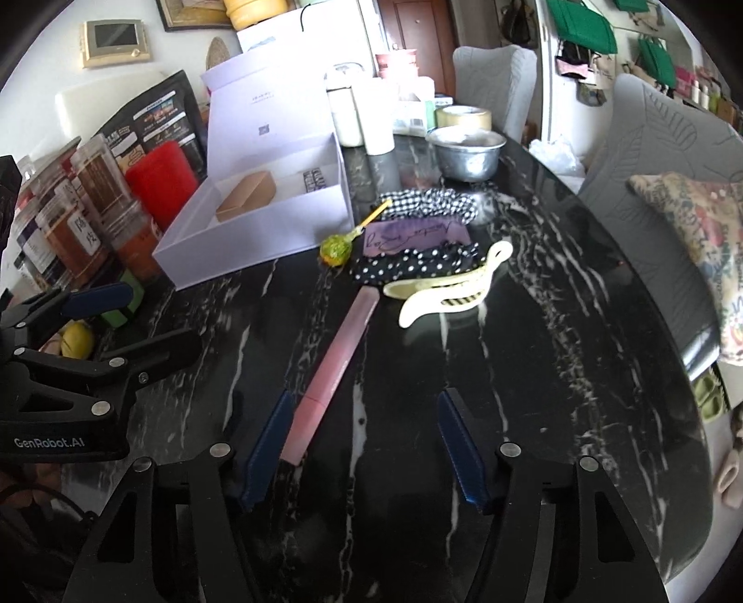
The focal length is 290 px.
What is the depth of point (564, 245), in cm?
21.7
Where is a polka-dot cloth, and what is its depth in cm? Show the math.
Pixel: (413, 265)
Edges: (350, 275), (486, 254)
Size in pixels = √((486 - 350)² + (275 - 254)²) = 138 px
Physical size ≈ 10.3 cm
Distance from the camera = focal length · physical size / size in pixels = 290 · 10.3 / 138 = 21.6 cm
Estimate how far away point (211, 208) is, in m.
0.39
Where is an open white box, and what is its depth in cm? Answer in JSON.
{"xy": [260, 223], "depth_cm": 24.7}
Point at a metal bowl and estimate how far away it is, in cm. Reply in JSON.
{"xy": [467, 151], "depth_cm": 26.0}
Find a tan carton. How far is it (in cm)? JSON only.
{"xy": [246, 200], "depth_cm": 30.6}
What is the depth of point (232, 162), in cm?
37.9
